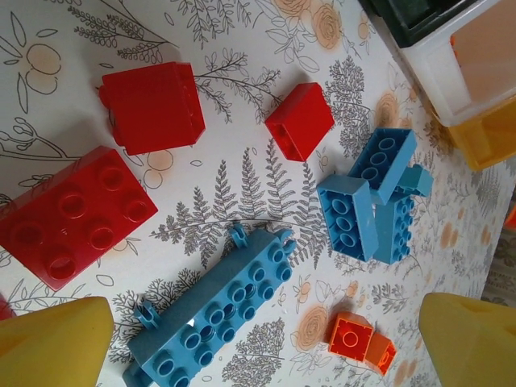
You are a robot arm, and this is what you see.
In a selfie-style mirrored version of this photo, is the orange brick at x=362, y=341 on the right side?
no
Asked which side of the orange brick at x=362, y=341 the long blue lego at x=214, y=310 is on, which answer would be a lie, left or right?
right
